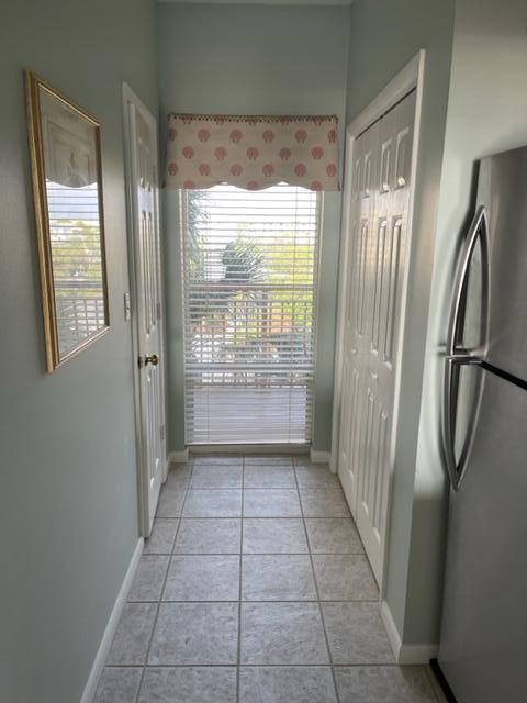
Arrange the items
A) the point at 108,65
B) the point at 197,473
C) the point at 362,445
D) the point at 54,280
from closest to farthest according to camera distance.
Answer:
the point at 54,280 < the point at 108,65 < the point at 362,445 < the point at 197,473

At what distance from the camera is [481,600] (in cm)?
149

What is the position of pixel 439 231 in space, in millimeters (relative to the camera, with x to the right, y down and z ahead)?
(537, -366, 1545)

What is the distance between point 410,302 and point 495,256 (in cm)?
44

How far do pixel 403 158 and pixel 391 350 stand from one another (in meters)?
0.74

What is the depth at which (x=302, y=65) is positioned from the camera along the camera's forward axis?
2930 mm

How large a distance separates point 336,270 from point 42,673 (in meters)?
2.56

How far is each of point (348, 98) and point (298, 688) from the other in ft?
9.45

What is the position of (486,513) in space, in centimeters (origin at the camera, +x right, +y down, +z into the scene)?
(64, 46, 145)

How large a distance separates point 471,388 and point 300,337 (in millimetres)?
1893

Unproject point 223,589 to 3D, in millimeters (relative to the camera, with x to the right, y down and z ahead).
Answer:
(-177, 1051, 2242)

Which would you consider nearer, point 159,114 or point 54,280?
point 54,280

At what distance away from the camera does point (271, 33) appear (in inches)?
113

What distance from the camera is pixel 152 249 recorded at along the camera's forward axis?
2715mm

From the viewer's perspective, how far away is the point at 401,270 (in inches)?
75.4

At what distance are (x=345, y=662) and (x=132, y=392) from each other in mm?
1382

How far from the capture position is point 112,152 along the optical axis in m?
1.92

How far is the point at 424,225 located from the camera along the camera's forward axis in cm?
166

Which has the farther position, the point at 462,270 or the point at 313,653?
the point at 313,653

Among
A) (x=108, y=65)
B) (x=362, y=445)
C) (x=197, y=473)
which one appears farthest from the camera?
(x=197, y=473)

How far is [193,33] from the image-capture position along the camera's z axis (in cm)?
286

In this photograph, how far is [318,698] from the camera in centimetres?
172

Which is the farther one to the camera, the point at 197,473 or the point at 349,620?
the point at 197,473
